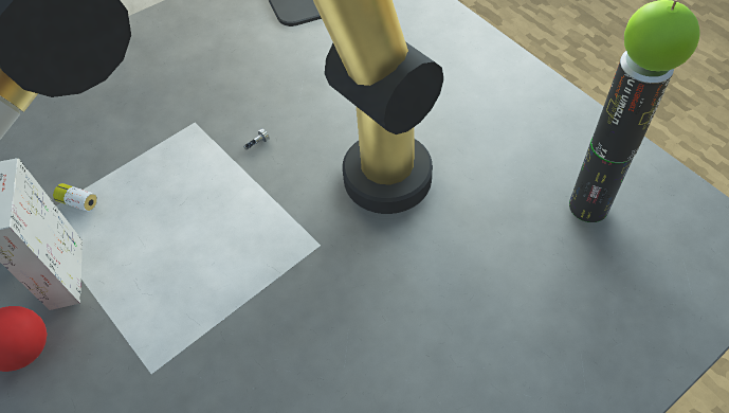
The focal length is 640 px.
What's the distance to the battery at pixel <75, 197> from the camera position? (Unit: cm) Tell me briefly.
Depth: 87.6 cm.
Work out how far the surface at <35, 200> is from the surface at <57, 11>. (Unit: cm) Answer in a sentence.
I'd say 36.3 cm.
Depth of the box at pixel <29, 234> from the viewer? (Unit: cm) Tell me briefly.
Roughly 70.9 cm from the viewpoint.
